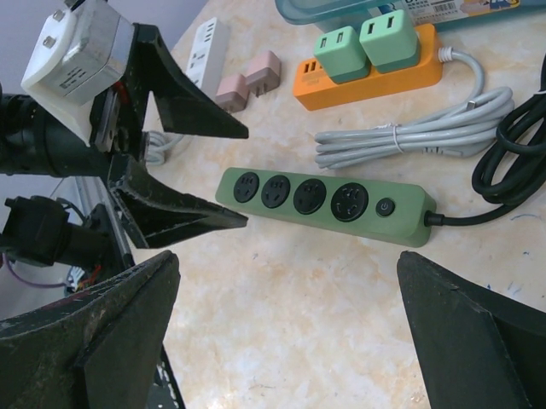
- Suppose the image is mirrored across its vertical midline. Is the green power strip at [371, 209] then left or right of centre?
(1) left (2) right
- 1
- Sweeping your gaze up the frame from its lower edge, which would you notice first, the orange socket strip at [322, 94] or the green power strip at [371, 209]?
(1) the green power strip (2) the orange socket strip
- 1
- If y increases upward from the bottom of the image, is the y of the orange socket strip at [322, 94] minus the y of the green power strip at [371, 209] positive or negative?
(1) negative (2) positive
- 2
